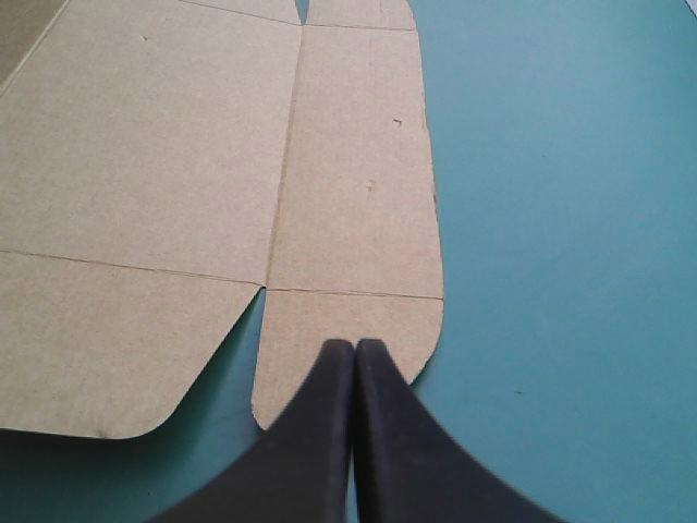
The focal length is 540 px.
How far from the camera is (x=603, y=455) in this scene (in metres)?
0.246

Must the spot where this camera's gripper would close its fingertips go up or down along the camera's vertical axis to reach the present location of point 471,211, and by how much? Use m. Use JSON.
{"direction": "up", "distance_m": 0.047}

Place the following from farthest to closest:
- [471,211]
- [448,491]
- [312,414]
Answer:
[471,211] > [312,414] > [448,491]

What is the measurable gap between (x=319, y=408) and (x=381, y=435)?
1.2 centimetres

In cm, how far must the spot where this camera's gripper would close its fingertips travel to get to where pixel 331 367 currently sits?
2.2

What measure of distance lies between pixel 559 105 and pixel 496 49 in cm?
8.4

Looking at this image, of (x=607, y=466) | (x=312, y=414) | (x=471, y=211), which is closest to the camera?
(x=312, y=414)

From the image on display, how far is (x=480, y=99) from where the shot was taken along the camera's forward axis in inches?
16.26

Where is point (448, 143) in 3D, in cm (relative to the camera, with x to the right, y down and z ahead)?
(7.1, -6.5, 37.9)

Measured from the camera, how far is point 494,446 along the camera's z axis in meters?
0.245

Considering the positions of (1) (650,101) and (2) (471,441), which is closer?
(2) (471,441)

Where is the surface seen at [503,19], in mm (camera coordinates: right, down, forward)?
(141, -197, 491)

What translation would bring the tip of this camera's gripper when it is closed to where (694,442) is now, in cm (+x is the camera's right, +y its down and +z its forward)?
(16.0, 6.4, 13.0)

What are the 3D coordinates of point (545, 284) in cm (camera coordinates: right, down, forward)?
(11.1, 2.7, 30.5)

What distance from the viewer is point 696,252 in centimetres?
32.7

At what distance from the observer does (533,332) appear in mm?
284

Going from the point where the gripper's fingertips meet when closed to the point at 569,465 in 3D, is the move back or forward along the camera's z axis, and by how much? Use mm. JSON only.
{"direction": "forward", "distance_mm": 120}

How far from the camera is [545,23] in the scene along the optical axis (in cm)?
48.9

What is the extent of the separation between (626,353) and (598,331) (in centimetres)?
1.7

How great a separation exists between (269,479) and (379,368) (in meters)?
0.040

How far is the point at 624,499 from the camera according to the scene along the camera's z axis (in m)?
0.235

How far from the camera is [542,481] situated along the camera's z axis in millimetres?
237

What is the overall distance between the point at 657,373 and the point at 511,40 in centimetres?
30.8

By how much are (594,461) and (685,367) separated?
7.6 cm

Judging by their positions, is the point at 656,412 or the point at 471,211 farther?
the point at 471,211

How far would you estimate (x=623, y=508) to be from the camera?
0.764ft

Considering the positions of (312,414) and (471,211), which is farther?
(471,211)
